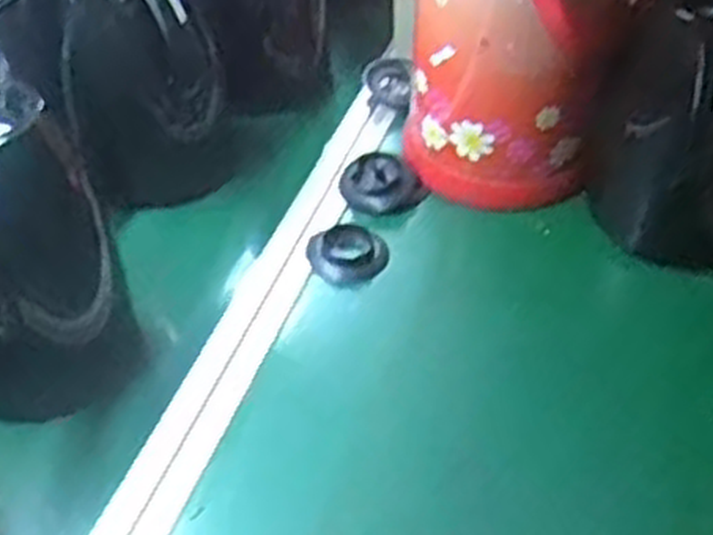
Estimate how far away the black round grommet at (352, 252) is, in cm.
80.3
